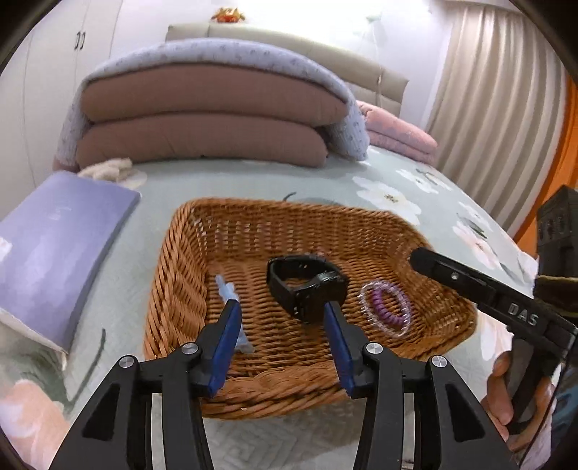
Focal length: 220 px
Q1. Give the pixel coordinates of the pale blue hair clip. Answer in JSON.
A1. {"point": [228, 293]}

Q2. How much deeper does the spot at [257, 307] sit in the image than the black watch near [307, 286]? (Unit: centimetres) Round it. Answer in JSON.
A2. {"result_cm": 3}

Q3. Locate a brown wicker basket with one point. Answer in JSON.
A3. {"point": [188, 260]}

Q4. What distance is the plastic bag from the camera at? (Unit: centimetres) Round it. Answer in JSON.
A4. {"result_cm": null}

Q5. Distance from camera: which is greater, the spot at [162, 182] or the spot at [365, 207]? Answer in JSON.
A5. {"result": "spot at [365, 207]"}

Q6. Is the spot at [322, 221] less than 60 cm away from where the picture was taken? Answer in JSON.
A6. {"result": true}

